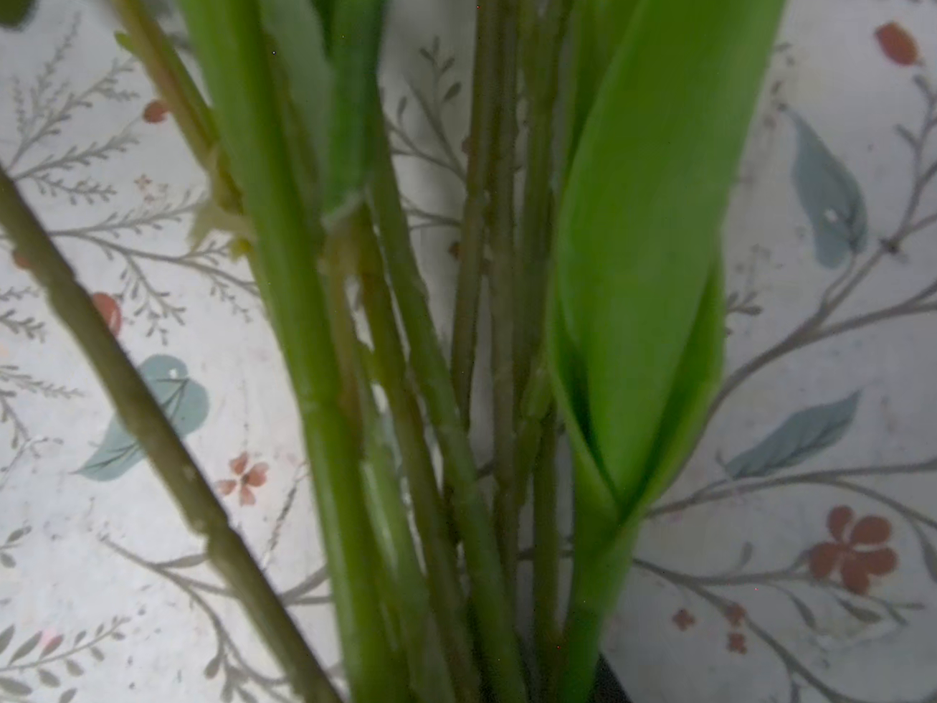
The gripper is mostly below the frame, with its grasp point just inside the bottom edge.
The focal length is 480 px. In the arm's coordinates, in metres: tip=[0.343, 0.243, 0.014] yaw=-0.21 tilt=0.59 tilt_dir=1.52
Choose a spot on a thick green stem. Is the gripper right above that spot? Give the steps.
Thick green stem: at (138, 411)
Spot straight below the gripper: (495, 663)
Error right in the image ≈ -0.079 m
Error up in the image ≈ 0.049 m
Image right, in the arm's axes = (cos(yaw), sin(yaw)) = (cos(-0.21), sin(-0.21)) = (0.978, -0.208)
Image up, in the arm's axes = (-sin(yaw), cos(yaw)) = (0.208, 0.978)
Move = error right × image right + error up × image up = -0.079 × (0.978, -0.208) + 0.049 × (0.208, 0.978) = (-0.067, 0.064) m
Target = tip + move = (0.343, 0.243) + (-0.067, 0.064) = (0.276, 0.307) m
Distance to move = √((-0.067)² + 0.064²) = 0.093 m
Lined up (within 0.02 m)? 0.093 ≥ 0.02, so no
